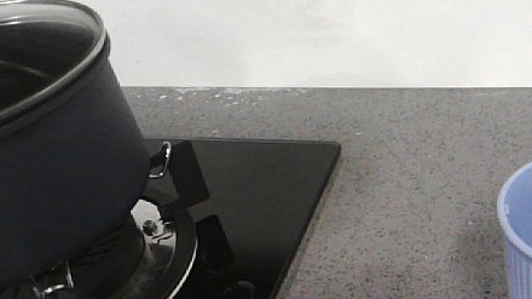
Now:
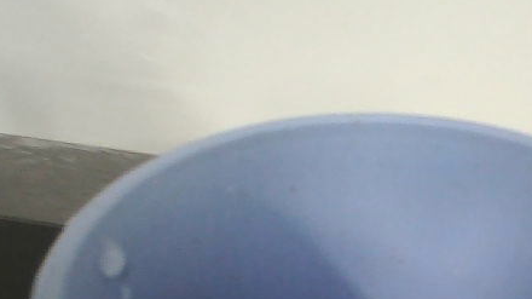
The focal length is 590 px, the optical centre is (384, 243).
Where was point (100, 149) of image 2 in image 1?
[266, 85]
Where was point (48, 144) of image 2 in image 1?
[229, 87]
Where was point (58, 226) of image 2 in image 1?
[255, 141]
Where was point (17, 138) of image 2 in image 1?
[206, 86]
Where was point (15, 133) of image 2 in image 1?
[203, 83]
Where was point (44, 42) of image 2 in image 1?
[217, 8]
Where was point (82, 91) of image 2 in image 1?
[248, 41]
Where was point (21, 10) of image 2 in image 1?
out of view
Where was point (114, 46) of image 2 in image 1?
[267, 2]
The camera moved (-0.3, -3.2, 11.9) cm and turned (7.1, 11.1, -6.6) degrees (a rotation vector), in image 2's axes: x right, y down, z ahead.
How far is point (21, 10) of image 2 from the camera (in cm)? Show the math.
Same point in image 1: out of view, so can't triangulate
Depth: about 38.8 cm
